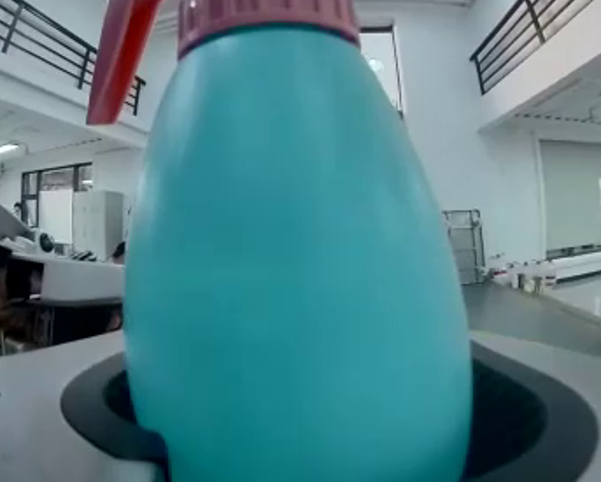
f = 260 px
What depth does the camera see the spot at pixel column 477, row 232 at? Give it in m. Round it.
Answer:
3.27
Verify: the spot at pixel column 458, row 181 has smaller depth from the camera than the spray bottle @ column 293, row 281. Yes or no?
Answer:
No
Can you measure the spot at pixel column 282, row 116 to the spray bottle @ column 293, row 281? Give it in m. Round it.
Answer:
0.05
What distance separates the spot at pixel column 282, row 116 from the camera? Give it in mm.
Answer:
84
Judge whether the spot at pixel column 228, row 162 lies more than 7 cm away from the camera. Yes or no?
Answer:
Yes
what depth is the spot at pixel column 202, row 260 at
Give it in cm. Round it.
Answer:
9
